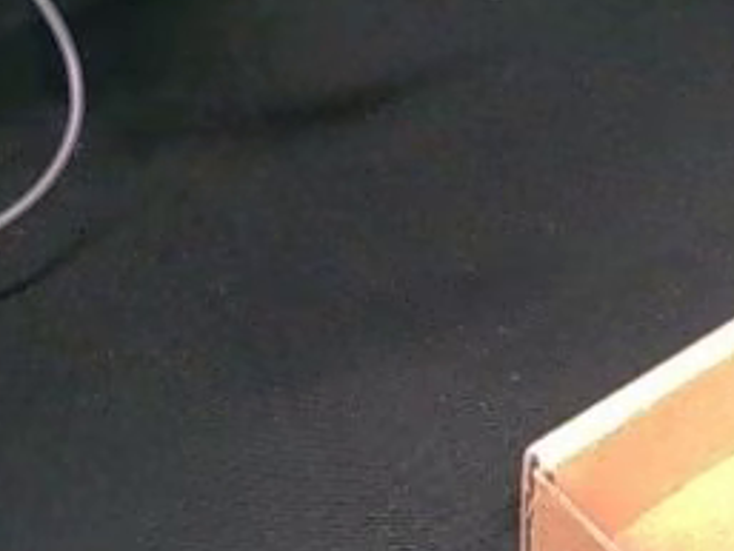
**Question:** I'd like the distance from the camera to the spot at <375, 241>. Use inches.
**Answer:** Estimated at 11.6 inches.

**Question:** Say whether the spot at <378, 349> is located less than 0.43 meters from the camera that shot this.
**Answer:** yes

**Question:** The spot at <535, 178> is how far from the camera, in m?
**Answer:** Around 0.310 meters.

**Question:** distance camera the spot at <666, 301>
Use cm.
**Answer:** Estimated at 27.6 centimeters.

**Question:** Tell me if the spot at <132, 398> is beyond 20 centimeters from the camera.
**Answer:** yes

